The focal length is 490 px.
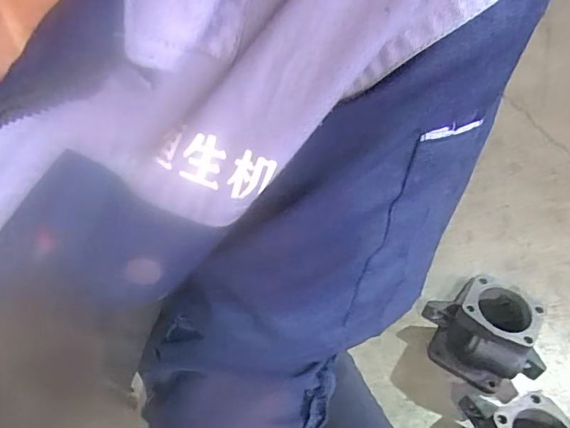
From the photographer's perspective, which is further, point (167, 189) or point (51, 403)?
point (51, 403)

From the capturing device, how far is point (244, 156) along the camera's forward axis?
171mm

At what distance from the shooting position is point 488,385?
0.748 metres

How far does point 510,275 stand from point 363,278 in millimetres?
699

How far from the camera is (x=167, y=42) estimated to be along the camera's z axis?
139mm

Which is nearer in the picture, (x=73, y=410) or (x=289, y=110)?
(x=289, y=110)

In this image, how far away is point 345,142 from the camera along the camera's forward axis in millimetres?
174

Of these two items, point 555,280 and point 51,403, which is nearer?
point 51,403

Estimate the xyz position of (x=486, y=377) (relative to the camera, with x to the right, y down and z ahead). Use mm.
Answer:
(298, 243, 756)

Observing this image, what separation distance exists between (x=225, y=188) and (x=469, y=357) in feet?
2.181

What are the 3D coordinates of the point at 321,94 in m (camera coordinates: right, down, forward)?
(0.011, -0.037, 0.154)

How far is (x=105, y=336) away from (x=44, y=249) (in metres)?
0.150

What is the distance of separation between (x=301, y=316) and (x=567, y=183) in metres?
0.981

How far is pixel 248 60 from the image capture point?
0.161 meters

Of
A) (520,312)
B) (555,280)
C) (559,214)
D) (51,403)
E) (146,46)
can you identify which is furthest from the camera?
(559,214)

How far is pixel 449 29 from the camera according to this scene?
14.7cm

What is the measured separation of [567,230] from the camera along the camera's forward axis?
98.8 cm

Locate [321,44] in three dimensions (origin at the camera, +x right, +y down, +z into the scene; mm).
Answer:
(11, -51, 150)

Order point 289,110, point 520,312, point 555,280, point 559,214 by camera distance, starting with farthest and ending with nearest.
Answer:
point 559,214, point 555,280, point 520,312, point 289,110

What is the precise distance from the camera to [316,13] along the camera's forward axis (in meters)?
0.148

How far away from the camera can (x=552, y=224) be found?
991 mm

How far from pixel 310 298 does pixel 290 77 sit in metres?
0.120

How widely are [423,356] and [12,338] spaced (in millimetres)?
597
